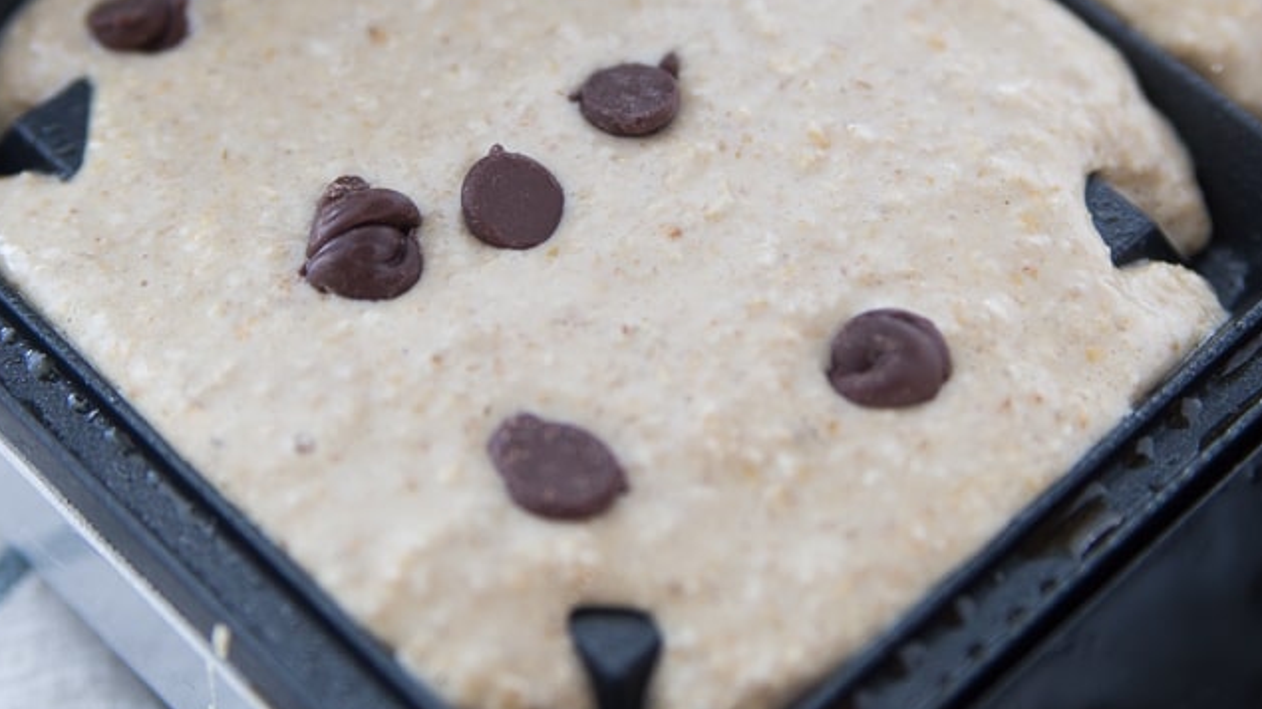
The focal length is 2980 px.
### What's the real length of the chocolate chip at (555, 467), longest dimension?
1.1 centimeters.

